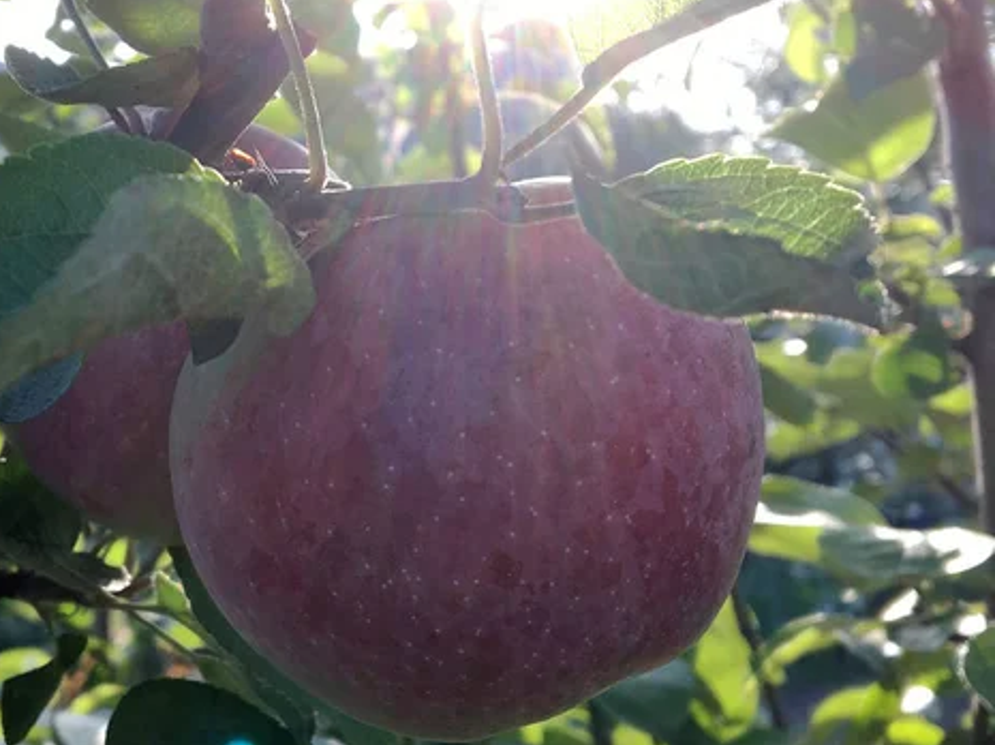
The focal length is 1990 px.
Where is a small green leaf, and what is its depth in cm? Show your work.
Pixel: (739, 238)
Endpoints: (580, 208), (869, 264)
Size in the image = √((869 − 580)² + (264 − 208)²) = 294 px
True size ≈ 3.6 cm
Distance from the camera = focal length × true size / size in the image = 1990 × 3.6 / 294 = 24.4 cm
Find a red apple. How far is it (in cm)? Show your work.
Pixel: (471, 476)
Endpoints: (180, 514), (762, 437)
Size in the image = √((762 − 180)² + (514 − 437)²) = 587 px
True size ≈ 8.0 cm
Distance from the camera = focal length × true size / size in the image = 1990 × 8.0 / 587 = 27.1 cm
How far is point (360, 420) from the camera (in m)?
0.267
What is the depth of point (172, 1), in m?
0.333
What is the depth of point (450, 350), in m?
0.267
